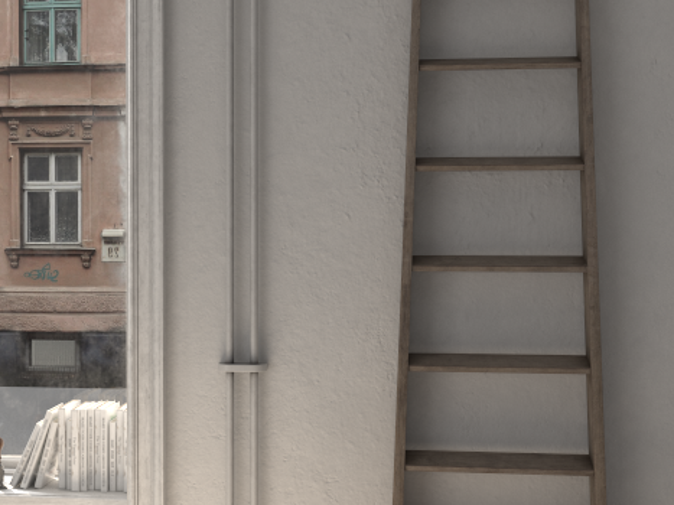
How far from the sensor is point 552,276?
11.1 feet

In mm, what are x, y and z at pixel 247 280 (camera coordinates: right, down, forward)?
(-241, 76, 3430)

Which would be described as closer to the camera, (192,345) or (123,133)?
(192,345)

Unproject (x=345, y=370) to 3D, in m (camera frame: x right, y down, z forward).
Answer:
(0.02, 0.31, 3.42)

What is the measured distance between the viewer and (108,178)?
13.0 feet

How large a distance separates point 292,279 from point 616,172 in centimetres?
88

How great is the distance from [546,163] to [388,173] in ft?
1.33

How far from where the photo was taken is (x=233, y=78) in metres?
3.38

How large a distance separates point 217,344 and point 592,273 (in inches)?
39.0

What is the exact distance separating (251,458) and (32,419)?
0.94m

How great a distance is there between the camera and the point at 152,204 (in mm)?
3424

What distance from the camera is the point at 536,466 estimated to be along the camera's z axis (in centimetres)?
331

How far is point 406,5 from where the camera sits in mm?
3386

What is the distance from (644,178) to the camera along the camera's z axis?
3.37m

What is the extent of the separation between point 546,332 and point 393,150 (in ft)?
2.02

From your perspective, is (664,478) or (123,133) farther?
(123,133)

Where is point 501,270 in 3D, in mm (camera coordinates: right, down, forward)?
(413, 45, 3292)

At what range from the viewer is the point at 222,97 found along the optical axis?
3.42m

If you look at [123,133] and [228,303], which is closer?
[228,303]

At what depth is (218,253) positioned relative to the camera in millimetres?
3432

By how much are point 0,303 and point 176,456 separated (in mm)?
916
